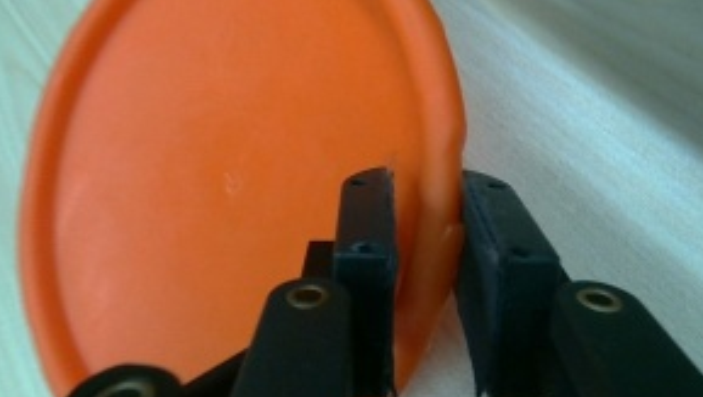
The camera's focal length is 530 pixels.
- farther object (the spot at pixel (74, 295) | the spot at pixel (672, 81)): the spot at pixel (74, 295)
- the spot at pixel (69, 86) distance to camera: 183 millimetres
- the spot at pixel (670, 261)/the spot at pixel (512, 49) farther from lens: the spot at pixel (512, 49)
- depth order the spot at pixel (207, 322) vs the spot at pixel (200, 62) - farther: the spot at pixel (200, 62)
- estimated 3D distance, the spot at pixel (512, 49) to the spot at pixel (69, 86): 147 millimetres
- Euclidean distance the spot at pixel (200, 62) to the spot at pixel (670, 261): 139 millimetres
